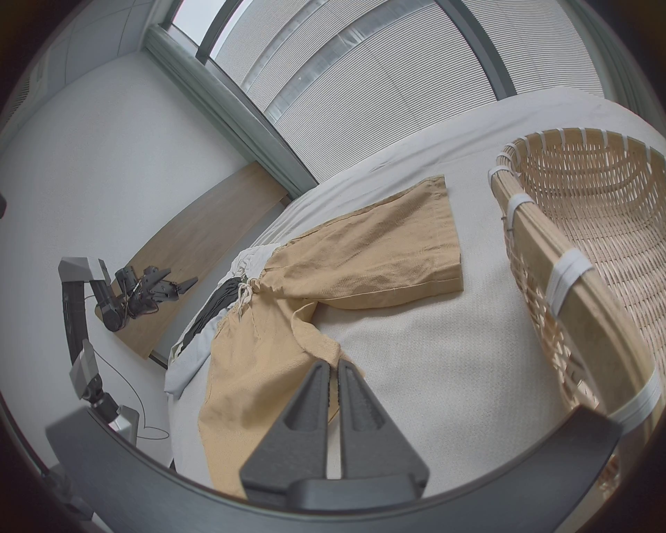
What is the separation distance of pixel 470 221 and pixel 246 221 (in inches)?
49.21

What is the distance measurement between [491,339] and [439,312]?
0.146 ft

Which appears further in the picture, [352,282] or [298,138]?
[298,138]

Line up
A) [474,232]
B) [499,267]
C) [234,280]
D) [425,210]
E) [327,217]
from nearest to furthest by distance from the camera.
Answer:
1. [499,267]
2. [474,232]
3. [425,210]
4. [327,217]
5. [234,280]

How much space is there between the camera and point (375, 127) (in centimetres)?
89.6

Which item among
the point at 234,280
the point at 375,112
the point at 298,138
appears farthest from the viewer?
the point at 298,138

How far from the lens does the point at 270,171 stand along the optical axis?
1.271 m

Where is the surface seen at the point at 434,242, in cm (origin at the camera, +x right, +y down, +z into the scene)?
(11.0, -2.7, 18.0)

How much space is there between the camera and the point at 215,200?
3.325 ft

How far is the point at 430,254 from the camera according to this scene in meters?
0.153

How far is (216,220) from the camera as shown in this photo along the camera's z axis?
3.285ft

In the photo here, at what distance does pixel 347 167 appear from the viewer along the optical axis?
45.80 inches

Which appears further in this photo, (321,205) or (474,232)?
(321,205)

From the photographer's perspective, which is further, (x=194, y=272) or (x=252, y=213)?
(x=252, y=213)

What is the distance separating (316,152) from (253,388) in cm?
139.7

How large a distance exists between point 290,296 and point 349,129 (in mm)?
1167

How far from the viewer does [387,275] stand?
0.549 ft

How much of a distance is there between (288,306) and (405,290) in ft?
0.549

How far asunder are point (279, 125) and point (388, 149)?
0.894 meters

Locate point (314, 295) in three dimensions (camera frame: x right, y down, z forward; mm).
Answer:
(-23, 33, 213)

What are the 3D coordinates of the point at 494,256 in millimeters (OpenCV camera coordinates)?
(141, -9, 124)

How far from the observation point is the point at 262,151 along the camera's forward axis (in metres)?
1.161

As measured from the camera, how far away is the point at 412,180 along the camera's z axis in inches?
12.70
